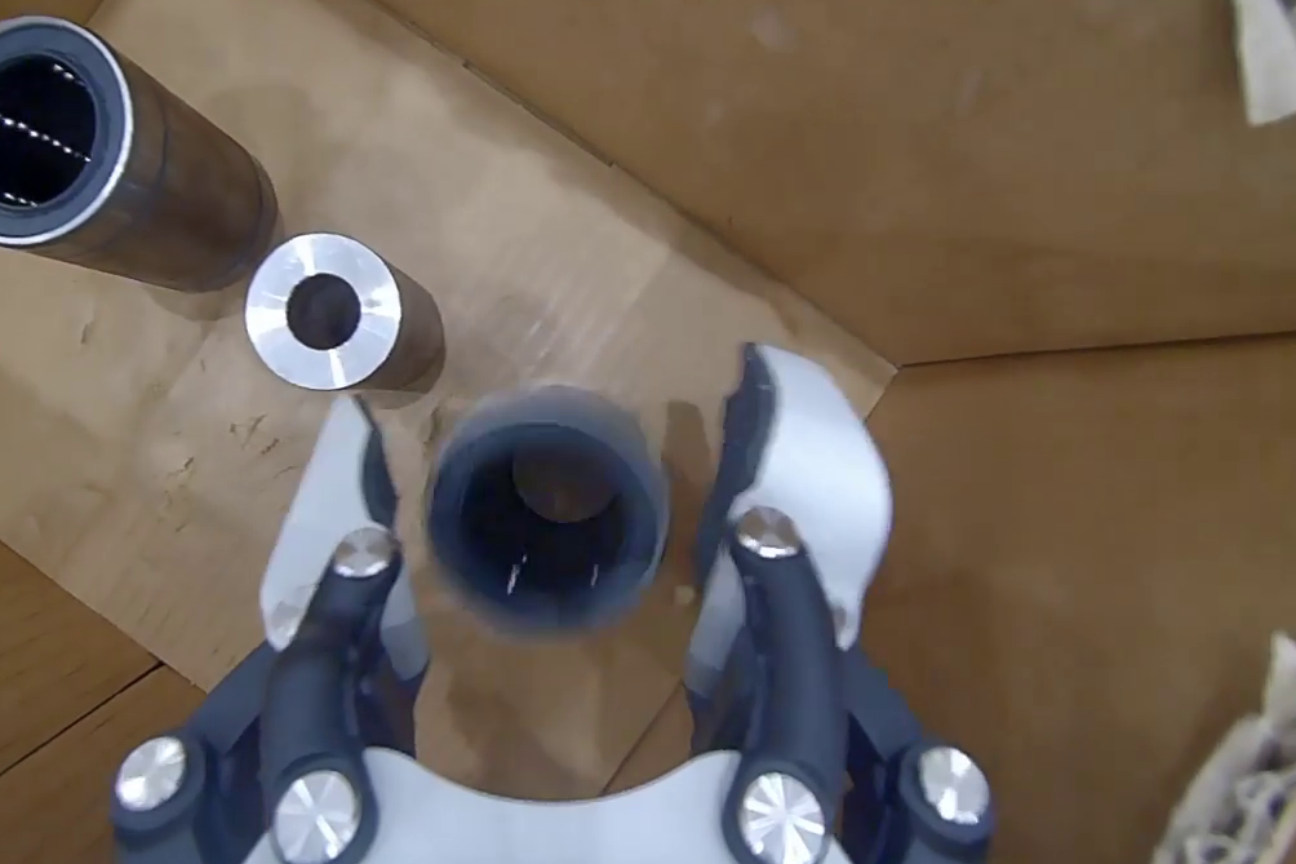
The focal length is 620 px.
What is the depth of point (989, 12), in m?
0.072
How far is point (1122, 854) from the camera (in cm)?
6.3
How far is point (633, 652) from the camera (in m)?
0.195
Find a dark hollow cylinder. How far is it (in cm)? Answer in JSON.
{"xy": [550, 488], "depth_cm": 19.0}
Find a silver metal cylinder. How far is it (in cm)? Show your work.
Position in the image: (50, 147)
Edge pixels: (76, 263), (129, 60)
Size in the image = √((129 − 76)² + (263 − 60)²) = 210 px
Real size ≈ 4.7 cm
Distance = focal length × real size / size in the image = 620 × 4.7 / 210 = 13.9 cm
